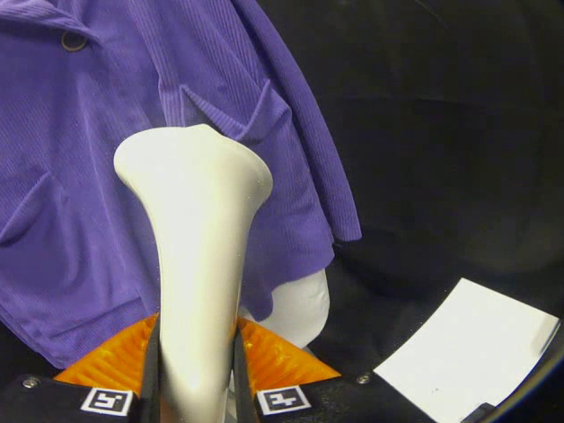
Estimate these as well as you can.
depth of the purple corduroy jacket @ column 113, row 126
a) 1.13 m
b) 0.15 m
c) 0.30 m
d) 0.58 m
b
Okay, pixel column 355, row 158 versus pixel column 97, row 70: which one's closer to the camera?
a) pixel column 355, row 158
b) pixel column 97, row 70
b
Need depth of pixel column 139, row 213 from the camera.
a) 0.18 m
b) 0.35 m
a
dist pixel column 153, row 106 to the purple corduroy jacket @ column 113, row 126 (metres)?
0.03 m
